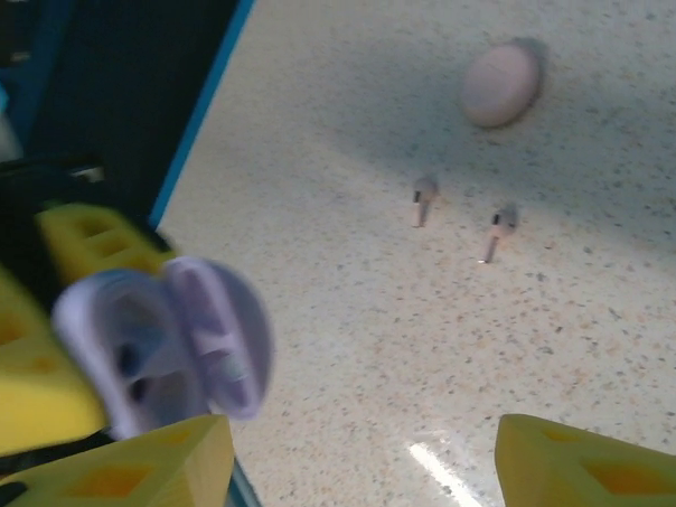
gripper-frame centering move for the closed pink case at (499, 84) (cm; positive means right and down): [8, -6]
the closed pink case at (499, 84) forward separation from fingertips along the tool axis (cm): 21
